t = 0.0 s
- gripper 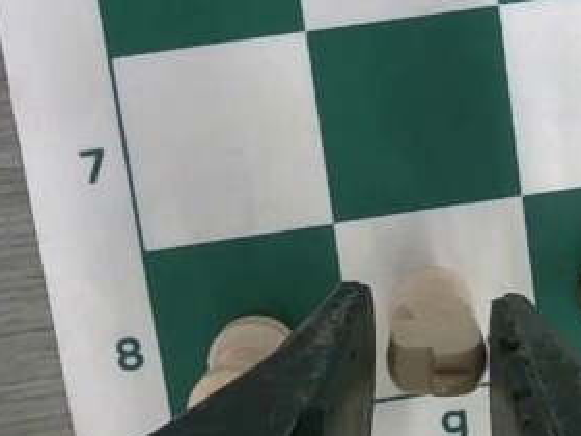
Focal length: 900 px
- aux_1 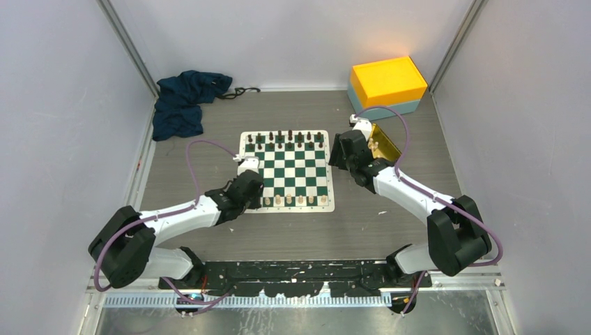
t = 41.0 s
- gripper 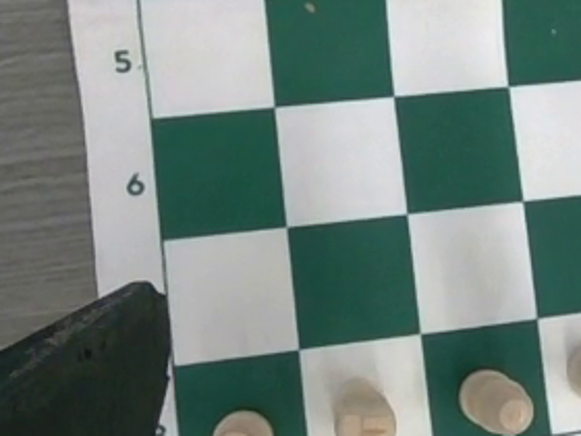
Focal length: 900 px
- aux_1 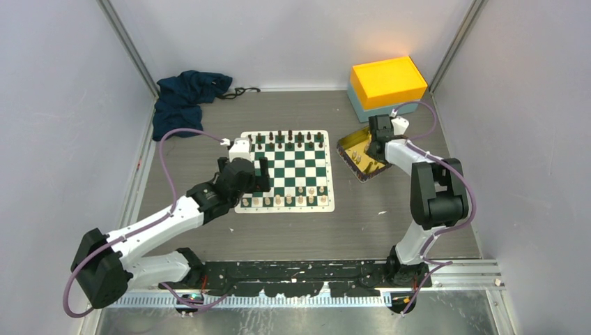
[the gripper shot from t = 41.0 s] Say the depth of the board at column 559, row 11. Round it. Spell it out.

Twenty-eight centimetres.

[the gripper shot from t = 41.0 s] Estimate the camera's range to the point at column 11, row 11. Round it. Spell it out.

Twenty-eight centimetres.

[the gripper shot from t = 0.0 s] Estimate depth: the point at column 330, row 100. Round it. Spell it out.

Seventeen centimetres.

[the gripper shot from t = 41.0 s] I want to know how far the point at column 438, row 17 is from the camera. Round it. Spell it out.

Twenty-eight centimetres.

